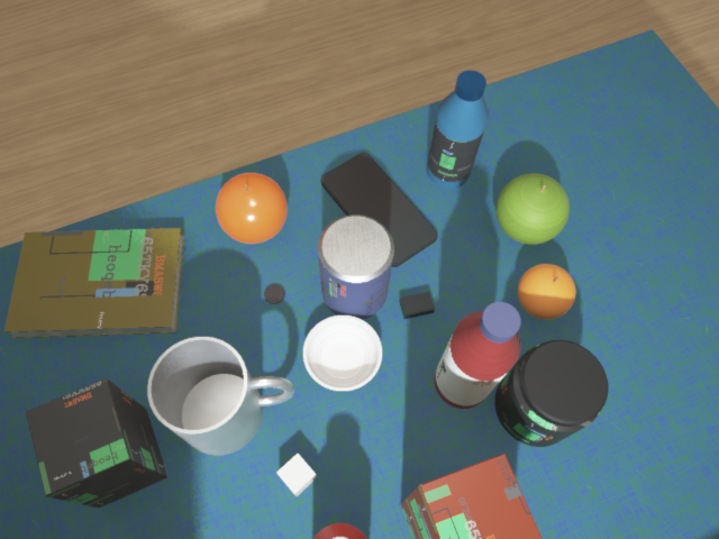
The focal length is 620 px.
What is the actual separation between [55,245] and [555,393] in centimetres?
55.0

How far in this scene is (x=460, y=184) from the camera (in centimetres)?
75.8

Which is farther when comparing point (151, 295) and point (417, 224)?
point (417, 224)

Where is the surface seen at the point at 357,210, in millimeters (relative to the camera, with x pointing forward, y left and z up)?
(736, 2, 70)

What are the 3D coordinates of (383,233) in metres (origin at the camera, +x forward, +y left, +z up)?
(0.608, -0.023, 0.036)

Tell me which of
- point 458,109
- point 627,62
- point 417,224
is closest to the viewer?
point 458,109

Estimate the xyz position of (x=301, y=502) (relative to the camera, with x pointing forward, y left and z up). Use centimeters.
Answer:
(60.4, 5.6, -22.6)

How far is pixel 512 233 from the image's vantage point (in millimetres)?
695

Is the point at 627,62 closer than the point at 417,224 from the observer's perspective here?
No

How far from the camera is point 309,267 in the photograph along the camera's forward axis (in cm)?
71.2

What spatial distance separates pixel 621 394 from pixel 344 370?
0.29 metres

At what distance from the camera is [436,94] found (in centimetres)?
197.9

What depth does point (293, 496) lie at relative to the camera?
0.61 m

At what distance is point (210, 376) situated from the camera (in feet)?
2.14

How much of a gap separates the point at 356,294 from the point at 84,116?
1627mm

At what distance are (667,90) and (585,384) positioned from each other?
1.605 feet

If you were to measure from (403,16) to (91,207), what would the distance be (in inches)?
47.02

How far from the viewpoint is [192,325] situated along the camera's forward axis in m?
0.68

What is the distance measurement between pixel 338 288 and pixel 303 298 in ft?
0.31

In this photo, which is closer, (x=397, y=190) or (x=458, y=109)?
(x=458, y=109)

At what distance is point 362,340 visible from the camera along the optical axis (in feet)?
2.19

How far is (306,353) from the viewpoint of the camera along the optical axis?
0.64 metres

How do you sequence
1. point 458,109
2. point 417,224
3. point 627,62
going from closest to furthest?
point 458,109
point 417,224
point 627,62
